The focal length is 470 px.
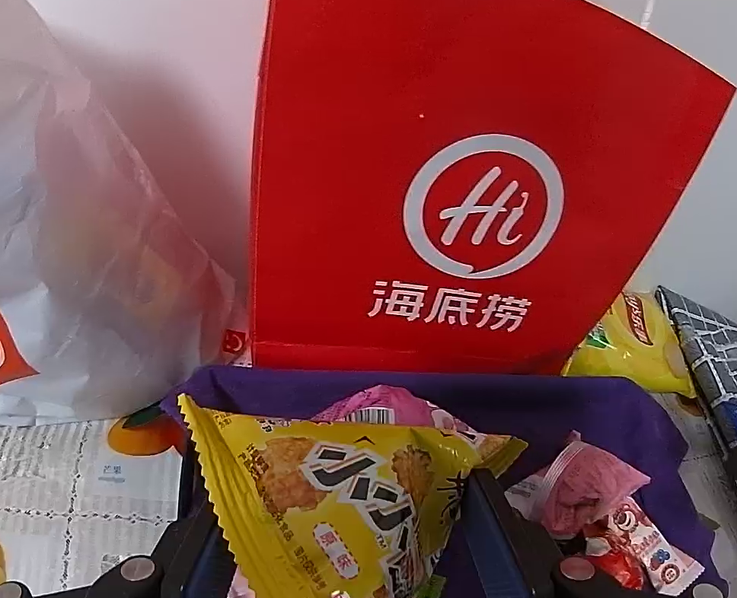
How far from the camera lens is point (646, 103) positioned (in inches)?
7.27

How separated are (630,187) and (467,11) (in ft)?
0.418

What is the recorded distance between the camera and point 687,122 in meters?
0.189

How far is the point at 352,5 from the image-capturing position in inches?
5.98

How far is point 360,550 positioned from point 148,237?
20.2cm

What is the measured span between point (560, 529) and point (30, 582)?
0.304 m

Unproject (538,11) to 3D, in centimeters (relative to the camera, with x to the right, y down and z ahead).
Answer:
(6.9, -12.0, 15.7)

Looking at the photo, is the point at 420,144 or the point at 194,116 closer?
the point at 420,144

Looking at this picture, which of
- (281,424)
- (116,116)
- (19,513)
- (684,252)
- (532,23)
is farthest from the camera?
(684,252)

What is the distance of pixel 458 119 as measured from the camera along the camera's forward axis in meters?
0.192

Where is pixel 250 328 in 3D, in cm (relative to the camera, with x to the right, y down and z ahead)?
(-6.9, 1.6, 26.7)

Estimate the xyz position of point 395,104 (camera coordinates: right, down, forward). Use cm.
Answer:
(1.1, -8.2, 18.4)

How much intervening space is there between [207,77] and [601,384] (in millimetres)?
351

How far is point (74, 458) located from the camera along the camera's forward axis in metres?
0.234

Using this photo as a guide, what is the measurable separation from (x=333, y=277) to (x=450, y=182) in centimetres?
7.8

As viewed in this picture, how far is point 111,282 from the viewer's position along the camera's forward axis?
0.198 meters

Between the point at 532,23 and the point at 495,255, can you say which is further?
the point at 495,255

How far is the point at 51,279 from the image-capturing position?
0.540 ft

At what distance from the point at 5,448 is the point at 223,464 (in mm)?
255

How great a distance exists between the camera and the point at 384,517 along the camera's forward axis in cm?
8.5

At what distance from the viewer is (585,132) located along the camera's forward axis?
197 millimetres

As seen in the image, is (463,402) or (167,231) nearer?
(167,231)

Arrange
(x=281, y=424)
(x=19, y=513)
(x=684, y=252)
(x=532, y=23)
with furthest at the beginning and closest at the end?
1. (x=684, y=252)
2. (x=19, y=513)
3. (x=532, y=23)
4. (x=281, y=424)
